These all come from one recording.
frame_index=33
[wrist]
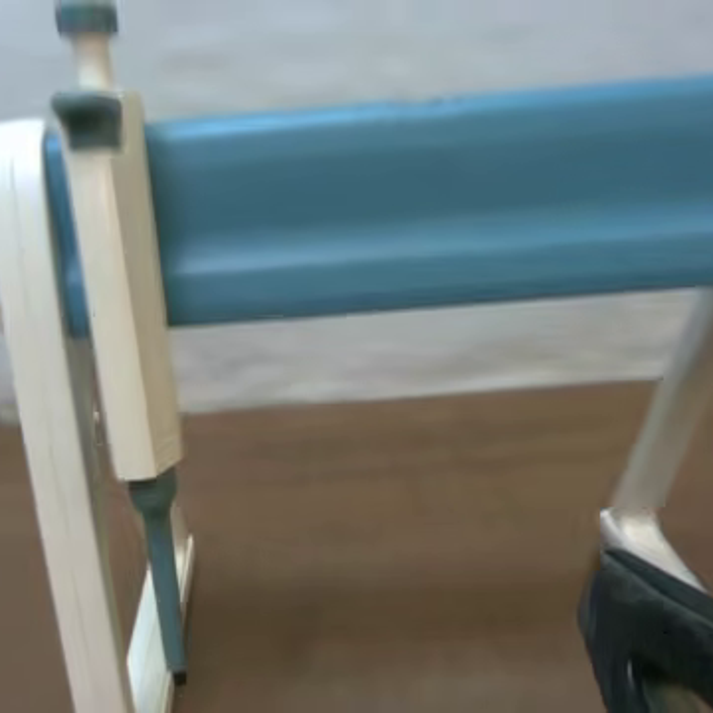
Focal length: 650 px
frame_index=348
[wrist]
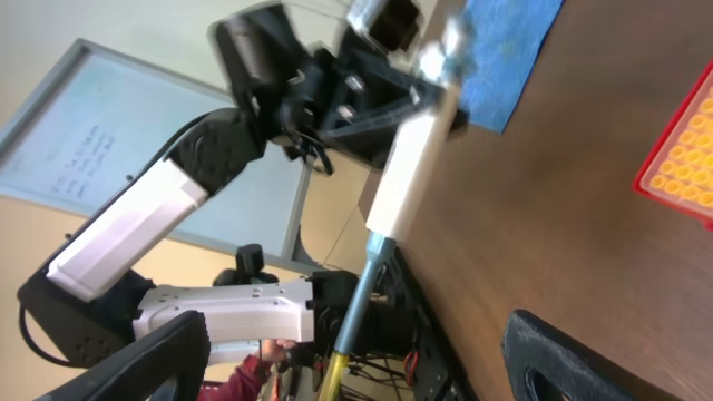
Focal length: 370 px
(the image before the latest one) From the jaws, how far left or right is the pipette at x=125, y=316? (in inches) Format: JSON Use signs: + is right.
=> {"right_in": -2.0}
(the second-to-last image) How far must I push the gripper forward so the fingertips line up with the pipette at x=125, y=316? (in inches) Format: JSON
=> {"result_in": 4.7}
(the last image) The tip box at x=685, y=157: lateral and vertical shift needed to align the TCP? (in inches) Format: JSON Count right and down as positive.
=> {"right_in": 7.1, "down_in": -0.2}
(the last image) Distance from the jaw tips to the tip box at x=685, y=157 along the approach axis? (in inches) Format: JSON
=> {"result_in": 4.8}
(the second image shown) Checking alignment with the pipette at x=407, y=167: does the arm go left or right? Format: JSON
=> {"result": "right"}
